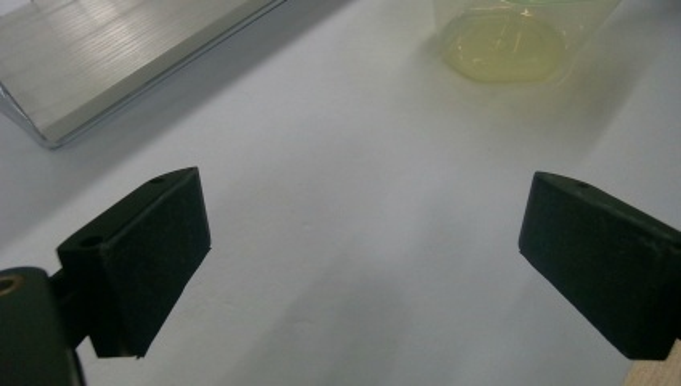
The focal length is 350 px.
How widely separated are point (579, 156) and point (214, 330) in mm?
179

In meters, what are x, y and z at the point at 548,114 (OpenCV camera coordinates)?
(0.107, -0.040, 0.178)

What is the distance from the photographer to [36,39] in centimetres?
23.5

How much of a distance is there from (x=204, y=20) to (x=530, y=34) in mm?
207

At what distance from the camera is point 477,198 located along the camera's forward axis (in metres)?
0.156

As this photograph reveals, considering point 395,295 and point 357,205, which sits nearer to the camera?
point 395,295

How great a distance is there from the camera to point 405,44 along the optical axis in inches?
8.57

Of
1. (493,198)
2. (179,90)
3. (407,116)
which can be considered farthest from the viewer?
(179,90)

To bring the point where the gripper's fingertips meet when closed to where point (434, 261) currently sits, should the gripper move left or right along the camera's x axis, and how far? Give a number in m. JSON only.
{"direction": "right", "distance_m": 0.028}

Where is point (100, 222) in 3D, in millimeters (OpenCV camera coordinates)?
(-49, 6, 70)

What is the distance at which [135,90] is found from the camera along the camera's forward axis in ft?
0.689

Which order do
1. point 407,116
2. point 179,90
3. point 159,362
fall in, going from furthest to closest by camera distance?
point 179,90 → point 407,116 → point 159,362

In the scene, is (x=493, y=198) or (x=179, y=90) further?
(x=179, y=90)

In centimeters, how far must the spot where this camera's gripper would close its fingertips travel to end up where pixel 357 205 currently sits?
4.8

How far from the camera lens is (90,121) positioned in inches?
7.86

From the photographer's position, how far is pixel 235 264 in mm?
150

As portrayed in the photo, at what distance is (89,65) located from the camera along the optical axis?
0.214 meters

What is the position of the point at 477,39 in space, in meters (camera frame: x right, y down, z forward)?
(0.085, -0.095, 0.214)

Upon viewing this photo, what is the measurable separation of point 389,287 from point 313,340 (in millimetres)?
35

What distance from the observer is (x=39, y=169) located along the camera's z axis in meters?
0.191

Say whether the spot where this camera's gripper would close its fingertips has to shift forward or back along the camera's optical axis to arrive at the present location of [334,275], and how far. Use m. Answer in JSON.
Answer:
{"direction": "forward", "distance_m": 0.031}

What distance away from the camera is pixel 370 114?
188 millimetres

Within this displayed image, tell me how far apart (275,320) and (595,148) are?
165 mm

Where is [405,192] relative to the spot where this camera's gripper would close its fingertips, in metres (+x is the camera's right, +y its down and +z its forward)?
(0.020, -0.002, 0.049)

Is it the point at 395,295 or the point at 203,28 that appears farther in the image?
the point at 203,28

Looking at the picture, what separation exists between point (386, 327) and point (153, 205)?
3.65 inches

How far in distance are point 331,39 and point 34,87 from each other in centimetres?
18.2
